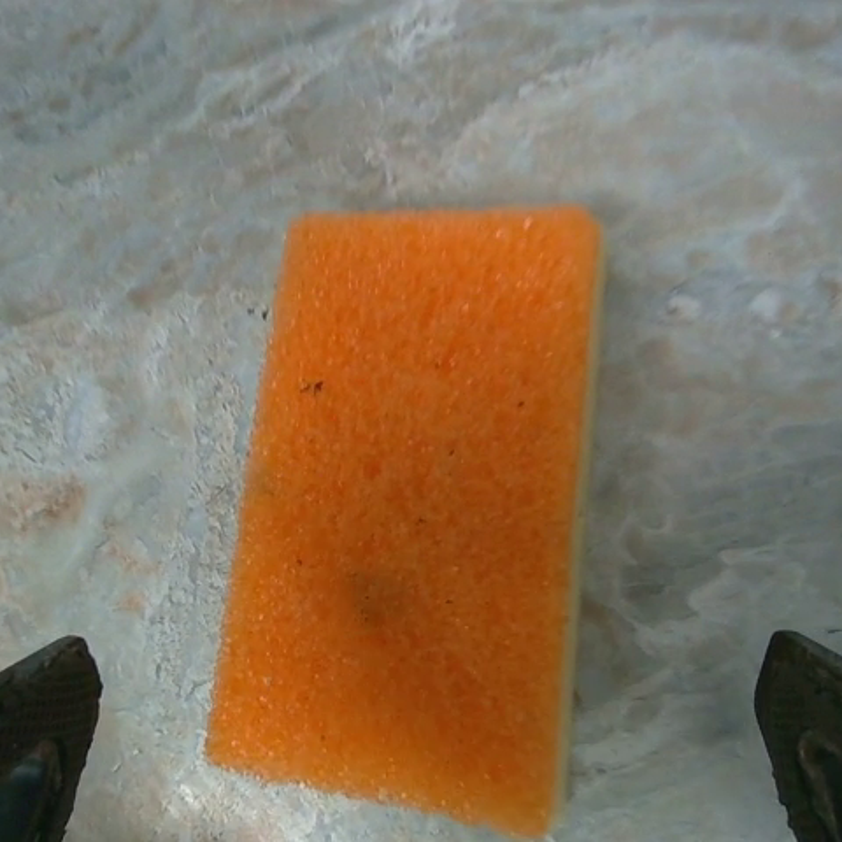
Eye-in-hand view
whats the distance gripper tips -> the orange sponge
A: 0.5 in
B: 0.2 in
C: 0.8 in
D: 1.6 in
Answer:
D
